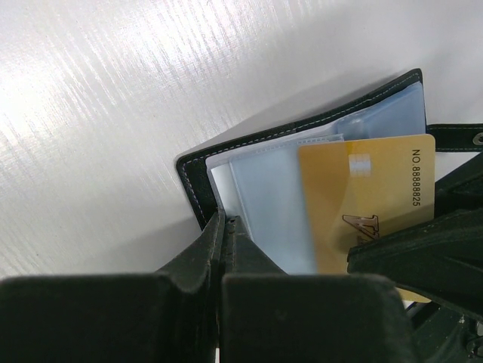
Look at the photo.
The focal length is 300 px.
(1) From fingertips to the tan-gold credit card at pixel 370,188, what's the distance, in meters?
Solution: Approx. 0.067 m
